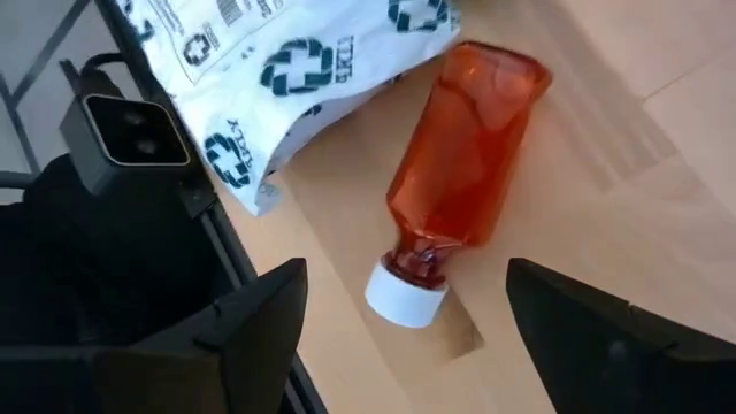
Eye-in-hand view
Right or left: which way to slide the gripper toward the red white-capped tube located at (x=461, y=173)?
right

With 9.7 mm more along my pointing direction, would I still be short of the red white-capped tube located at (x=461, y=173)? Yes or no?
yes

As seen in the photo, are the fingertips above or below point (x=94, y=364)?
above

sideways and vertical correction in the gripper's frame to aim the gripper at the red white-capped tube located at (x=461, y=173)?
20 mm to the right, then 23 mm up

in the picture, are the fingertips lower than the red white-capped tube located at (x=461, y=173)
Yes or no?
yes

